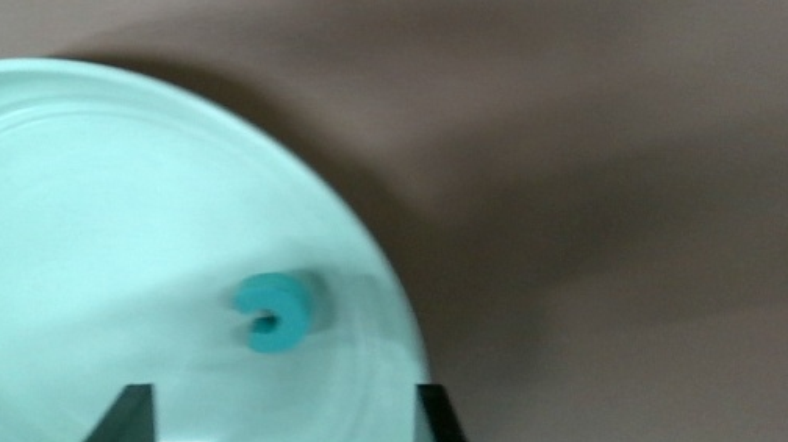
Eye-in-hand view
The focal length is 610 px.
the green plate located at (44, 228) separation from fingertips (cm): 10
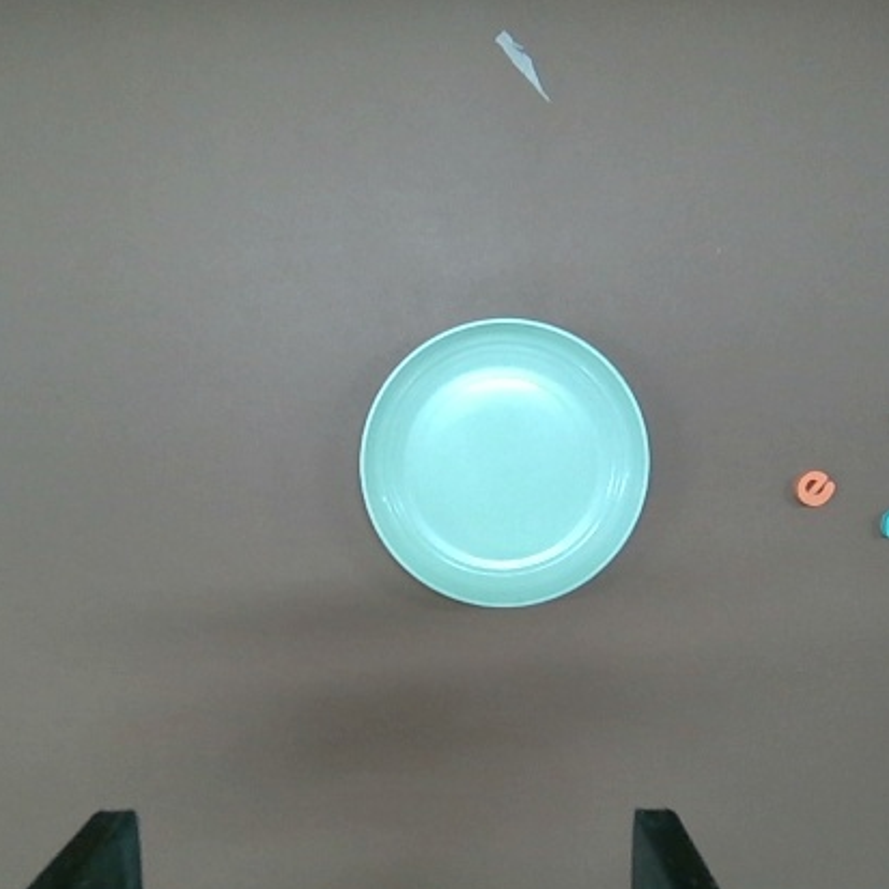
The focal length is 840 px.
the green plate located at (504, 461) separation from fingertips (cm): 44
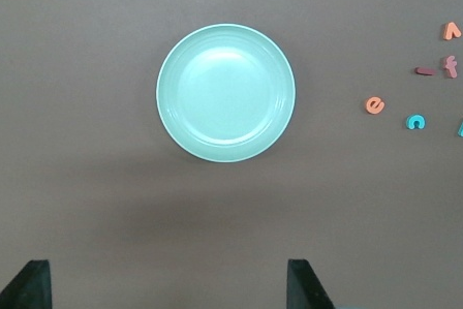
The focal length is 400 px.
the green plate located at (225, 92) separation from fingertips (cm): 44
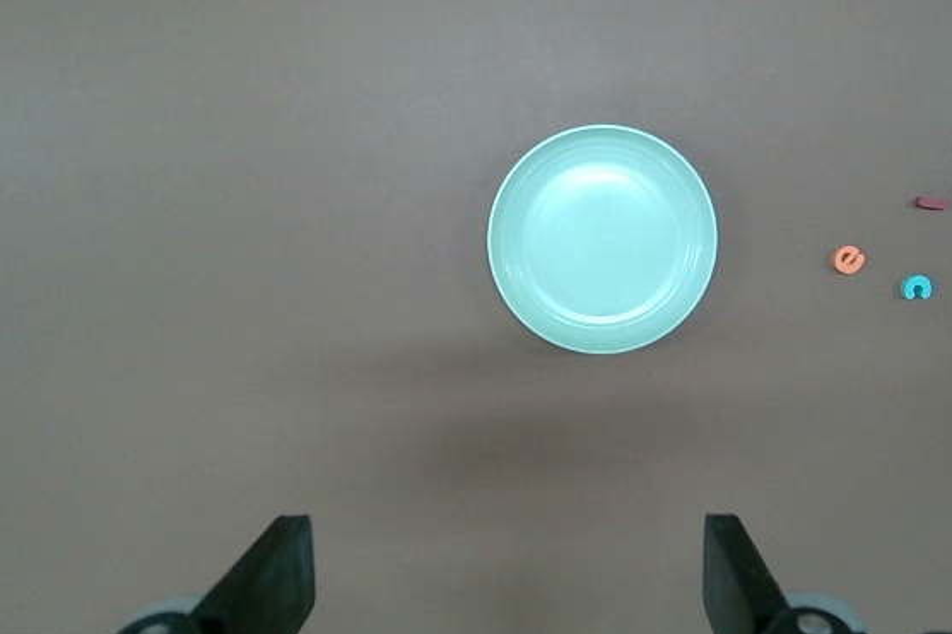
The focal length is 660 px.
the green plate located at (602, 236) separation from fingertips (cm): 44
